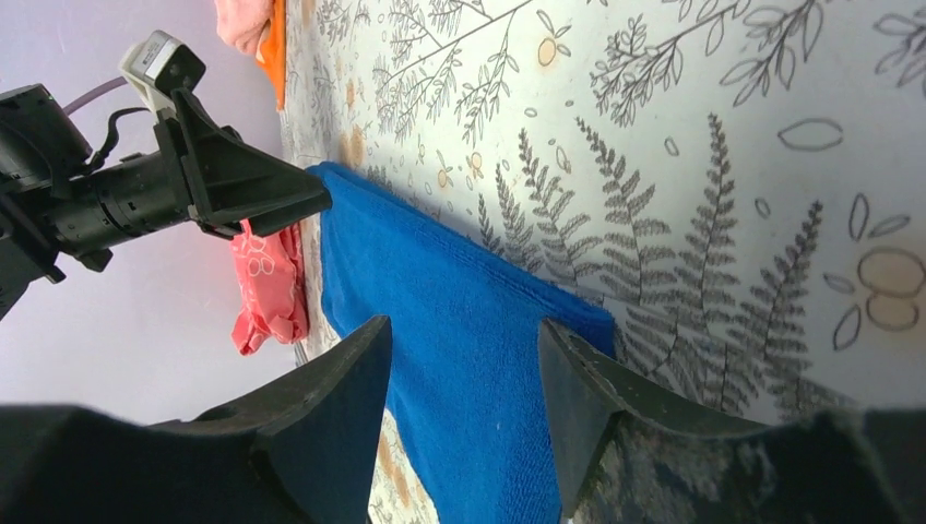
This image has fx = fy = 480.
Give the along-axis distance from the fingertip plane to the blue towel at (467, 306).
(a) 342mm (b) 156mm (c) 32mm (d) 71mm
(c) 32mm
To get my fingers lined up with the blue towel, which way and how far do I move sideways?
Right by 1mm.
